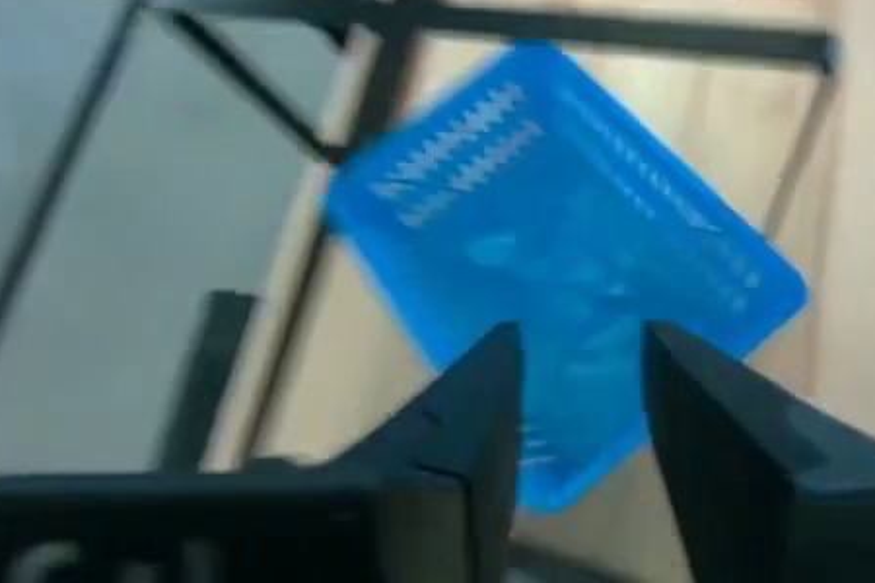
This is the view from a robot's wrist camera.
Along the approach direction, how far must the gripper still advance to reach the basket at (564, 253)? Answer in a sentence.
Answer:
In the gripper's forward direction, the gap from the tips to the basket at (564, 253) measures 0.168 meters.
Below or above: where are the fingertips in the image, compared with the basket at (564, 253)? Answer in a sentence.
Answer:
The fingertips appear below the basket at (564, 253) in the image.
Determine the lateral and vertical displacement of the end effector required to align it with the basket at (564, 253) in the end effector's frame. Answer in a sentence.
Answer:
Aligning the claw with the basket at (564, 253) in gripper coordinates takes 0.009 meters right and 0.047 meters down.
